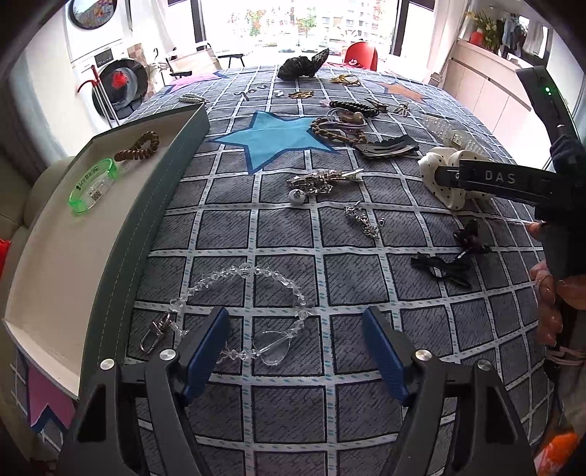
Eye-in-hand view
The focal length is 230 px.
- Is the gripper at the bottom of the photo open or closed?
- The gripper is open, with its two black fingers apart.
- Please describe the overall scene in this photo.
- Various pieces of jewellery and accessories are spread over a table covered with a dark, grid-patterned cloth decorated with stars, and a light-coloured tray with a dark rim lies at the left. The two black fingers of a gripper reach in from the bottom, while a person's hand and another black device are visible at the right. Bright windows and a red chair can be seen in the background.
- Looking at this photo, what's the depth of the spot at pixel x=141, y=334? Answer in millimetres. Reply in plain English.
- The depth is 112mm.
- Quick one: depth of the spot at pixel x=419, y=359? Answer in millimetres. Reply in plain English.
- It's 68mm away.
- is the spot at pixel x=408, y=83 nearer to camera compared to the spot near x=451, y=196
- nope
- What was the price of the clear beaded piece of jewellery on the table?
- The photo cannot tell.
